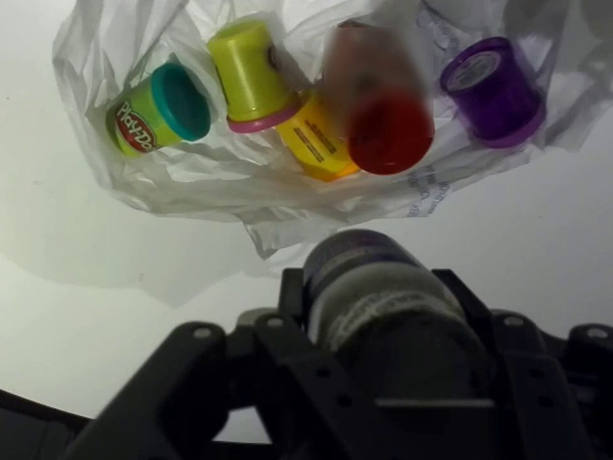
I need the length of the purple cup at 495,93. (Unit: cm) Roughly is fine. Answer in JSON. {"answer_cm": 6}
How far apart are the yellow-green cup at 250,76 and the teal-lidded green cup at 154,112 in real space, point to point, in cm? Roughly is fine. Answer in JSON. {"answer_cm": 6}
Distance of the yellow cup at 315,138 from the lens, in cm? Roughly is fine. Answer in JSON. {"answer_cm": 31}
